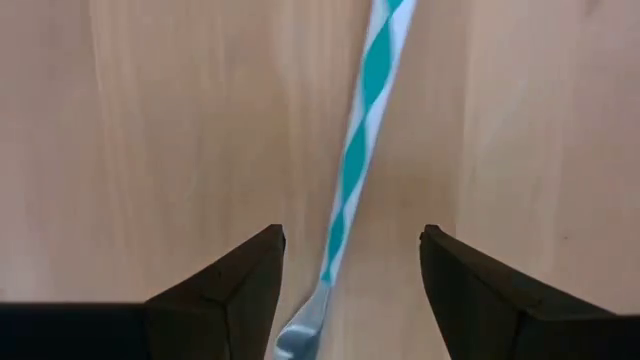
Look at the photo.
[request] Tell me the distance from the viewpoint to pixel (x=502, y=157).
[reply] 133 millimeters
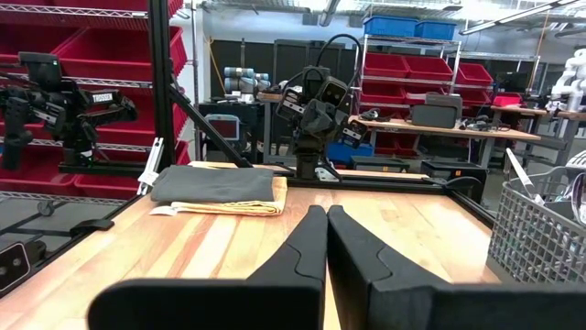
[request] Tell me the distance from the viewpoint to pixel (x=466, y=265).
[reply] 452 millimeters
